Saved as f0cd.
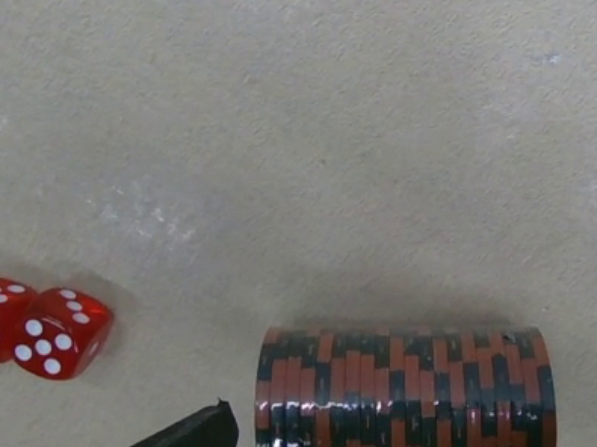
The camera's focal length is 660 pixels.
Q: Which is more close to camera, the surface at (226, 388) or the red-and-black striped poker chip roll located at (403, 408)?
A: The red-and-black striped poker chip roll located at (403, 408)
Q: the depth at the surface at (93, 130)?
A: Around 179 mm
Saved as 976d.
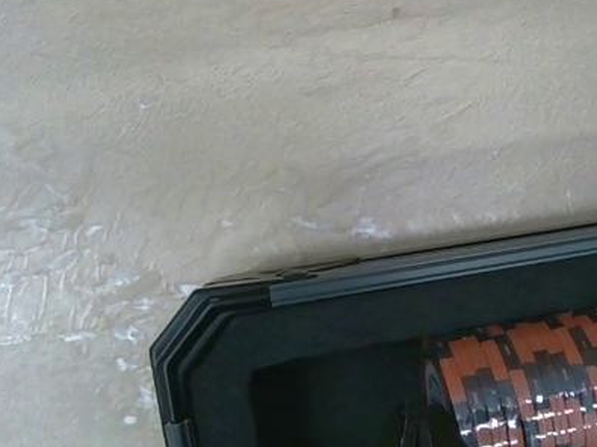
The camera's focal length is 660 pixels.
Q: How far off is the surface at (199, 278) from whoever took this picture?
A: Around 196 mm
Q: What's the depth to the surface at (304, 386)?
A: Around 154 mm
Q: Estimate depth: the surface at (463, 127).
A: Around 193 mm
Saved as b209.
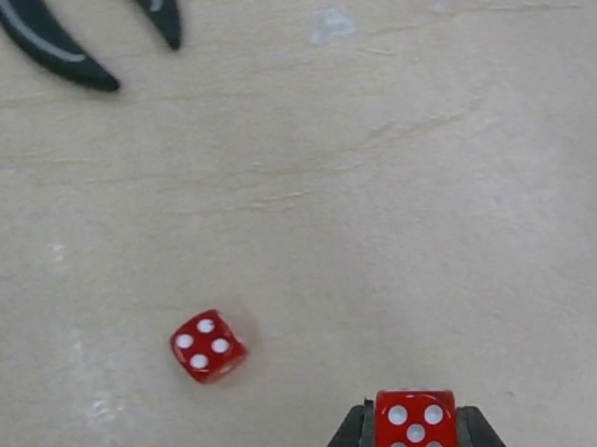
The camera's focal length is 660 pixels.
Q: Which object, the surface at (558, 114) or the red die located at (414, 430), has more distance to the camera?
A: The surface at (558, 114)
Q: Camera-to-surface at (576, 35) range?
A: Around 237 mm
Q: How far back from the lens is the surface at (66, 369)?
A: Around 226 mm
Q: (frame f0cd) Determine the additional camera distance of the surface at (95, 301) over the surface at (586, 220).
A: Around 27 mm
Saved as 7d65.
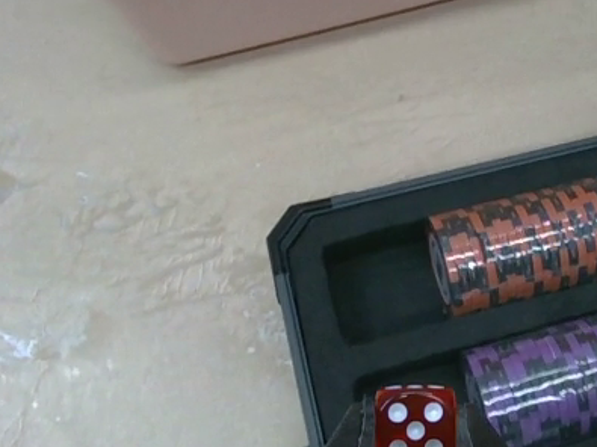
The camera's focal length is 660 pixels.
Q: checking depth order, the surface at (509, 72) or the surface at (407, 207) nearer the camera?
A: The surface at (407, 207)
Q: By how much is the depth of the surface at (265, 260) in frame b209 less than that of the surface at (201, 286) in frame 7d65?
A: 76 mm
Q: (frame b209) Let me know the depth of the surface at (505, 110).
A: Around 232 mm
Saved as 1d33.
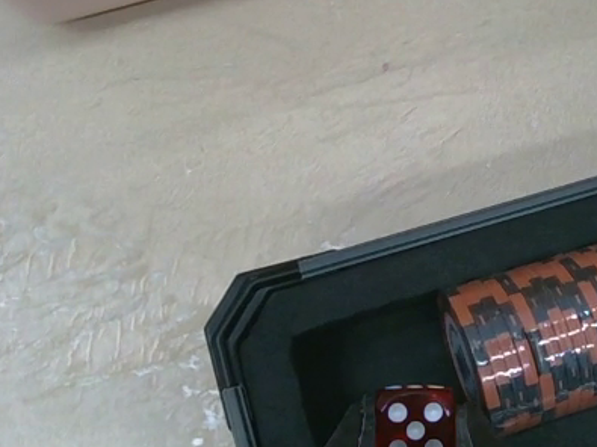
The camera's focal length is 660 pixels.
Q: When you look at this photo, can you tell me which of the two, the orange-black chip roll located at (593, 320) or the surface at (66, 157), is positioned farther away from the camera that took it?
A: The surface at (66, 157)
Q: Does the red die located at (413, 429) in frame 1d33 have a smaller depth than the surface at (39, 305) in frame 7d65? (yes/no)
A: Yes
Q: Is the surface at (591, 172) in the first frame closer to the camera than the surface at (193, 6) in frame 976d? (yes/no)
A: Yes
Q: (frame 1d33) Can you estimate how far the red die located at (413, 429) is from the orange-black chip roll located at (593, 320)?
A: Around 50 mm
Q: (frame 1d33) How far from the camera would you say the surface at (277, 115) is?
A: Around 234 mm
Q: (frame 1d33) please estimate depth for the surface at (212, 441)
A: Around 213 mm
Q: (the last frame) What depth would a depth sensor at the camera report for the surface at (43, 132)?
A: Around 243 mm
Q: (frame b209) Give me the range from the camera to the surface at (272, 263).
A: Around 227 mm
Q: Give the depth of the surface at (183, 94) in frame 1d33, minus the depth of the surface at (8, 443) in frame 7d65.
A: -52 mm
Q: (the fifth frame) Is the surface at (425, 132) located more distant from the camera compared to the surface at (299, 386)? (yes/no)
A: Yes
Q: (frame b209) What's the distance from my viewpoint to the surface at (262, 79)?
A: Around 248 mm
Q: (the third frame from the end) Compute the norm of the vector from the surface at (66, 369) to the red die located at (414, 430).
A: Around 133 mm
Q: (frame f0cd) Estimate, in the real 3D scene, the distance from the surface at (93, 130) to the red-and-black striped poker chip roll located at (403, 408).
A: Around 104 mm
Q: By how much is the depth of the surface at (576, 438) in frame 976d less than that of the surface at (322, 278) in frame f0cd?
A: 49 mm
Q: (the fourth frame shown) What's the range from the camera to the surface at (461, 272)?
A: Around 218 mm
